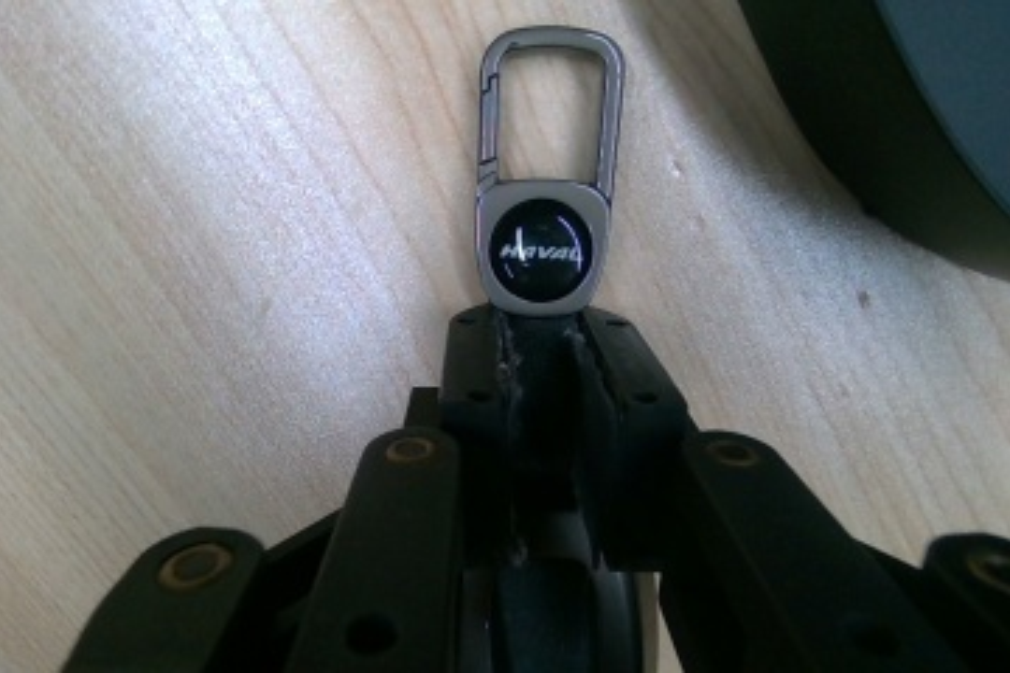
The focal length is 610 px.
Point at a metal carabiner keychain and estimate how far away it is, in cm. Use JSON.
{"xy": [545, 211], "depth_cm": 8.0}
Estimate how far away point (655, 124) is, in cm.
9.6
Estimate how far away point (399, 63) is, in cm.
9.4
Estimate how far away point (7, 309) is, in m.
0.105
